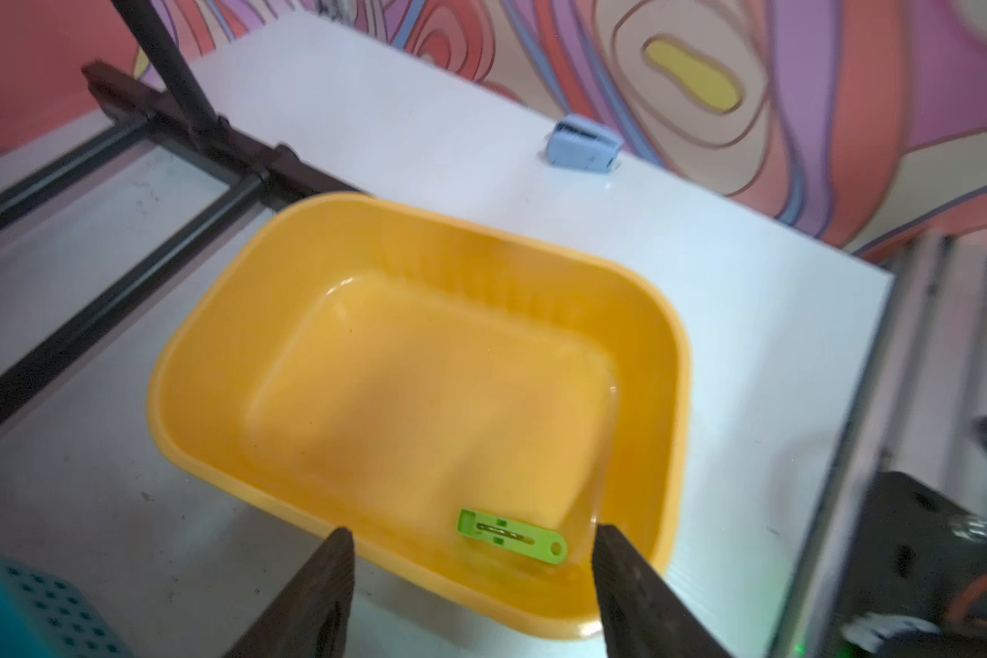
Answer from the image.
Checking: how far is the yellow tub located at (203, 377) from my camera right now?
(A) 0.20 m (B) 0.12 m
A
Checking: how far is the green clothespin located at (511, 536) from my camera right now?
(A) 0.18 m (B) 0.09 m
A
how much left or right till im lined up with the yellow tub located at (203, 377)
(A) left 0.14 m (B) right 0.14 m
A
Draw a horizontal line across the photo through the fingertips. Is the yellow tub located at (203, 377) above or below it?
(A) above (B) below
A
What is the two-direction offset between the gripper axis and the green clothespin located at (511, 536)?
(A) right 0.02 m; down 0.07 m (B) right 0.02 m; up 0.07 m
A
